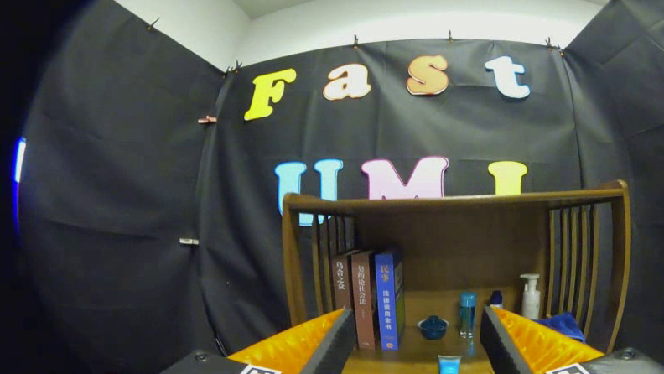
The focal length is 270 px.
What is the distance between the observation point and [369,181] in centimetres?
113.6

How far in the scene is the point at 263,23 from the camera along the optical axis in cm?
201.1

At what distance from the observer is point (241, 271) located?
48.40 inches

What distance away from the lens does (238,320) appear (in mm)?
1204

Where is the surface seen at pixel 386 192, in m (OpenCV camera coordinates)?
(0.218, 0.025, 1.101)

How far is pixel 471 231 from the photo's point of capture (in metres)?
0.64

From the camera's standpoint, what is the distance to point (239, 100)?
58.24 inches

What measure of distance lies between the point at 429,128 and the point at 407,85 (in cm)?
30.8

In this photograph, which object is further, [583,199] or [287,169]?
[287,169]

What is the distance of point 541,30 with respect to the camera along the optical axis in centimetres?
113.0

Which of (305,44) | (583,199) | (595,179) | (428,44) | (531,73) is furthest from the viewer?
(305,44)

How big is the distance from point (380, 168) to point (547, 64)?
117.2cm

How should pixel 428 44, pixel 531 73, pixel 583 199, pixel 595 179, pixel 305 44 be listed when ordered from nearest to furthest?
1. pixel 583 199
2. pixel 595 179
3. pixel 531 73
4. pixel 428 44
5. pixel 305 44

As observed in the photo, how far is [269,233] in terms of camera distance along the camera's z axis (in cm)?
122.4

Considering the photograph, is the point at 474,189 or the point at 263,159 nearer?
the point at 474,189

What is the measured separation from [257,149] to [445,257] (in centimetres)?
104.8

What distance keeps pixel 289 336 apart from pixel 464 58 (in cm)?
154.6

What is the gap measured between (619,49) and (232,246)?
207.1cm

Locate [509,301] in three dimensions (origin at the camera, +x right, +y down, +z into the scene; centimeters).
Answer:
(45.4, 36.1, 56.4)

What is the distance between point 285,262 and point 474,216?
19.90 inches

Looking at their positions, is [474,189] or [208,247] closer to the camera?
[474,189]

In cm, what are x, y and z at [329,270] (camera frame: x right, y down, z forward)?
(-1.2, 20.3, 57.1)

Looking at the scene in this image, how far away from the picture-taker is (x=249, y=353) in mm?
92
